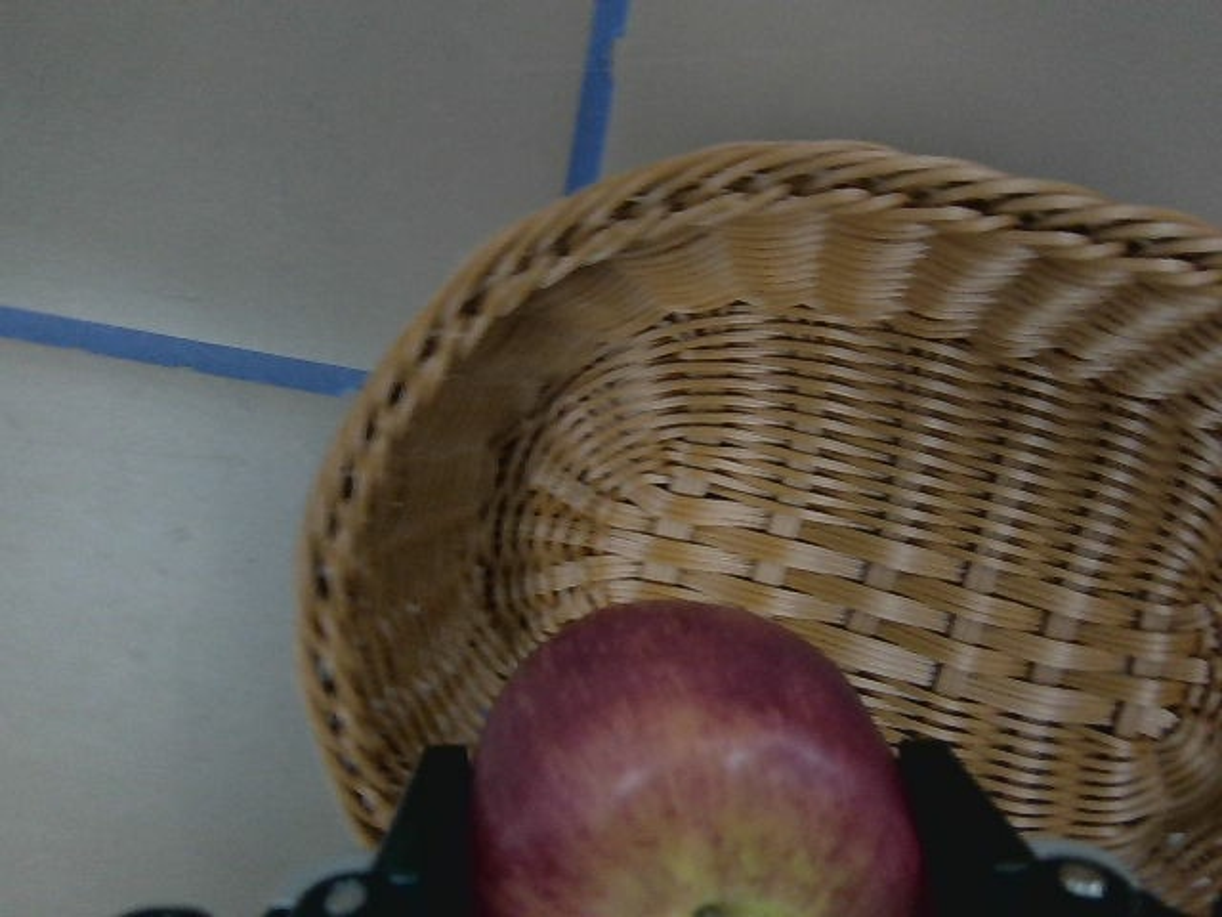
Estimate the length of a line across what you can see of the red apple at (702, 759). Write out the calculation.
True span ≈ 6.1 cm
Edges: (476, 759), (892, 759)
Apparent span = 892 - 476 = 416 px
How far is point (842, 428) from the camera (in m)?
0.274
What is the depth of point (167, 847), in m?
0.312
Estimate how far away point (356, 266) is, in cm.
27.9
